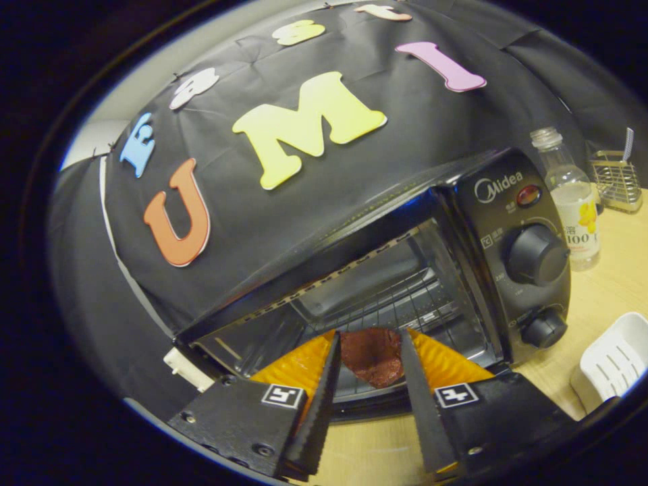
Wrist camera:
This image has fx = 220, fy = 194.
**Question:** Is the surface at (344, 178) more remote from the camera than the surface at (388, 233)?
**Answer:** yes

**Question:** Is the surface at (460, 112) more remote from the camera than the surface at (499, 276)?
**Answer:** yes

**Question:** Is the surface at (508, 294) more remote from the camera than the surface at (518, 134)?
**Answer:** no

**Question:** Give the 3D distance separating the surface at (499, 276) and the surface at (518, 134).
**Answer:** 591 millimetres

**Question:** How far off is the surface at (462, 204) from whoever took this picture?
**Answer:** 85 millimetres

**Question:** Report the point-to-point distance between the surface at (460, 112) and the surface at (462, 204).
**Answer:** 514 millimetres

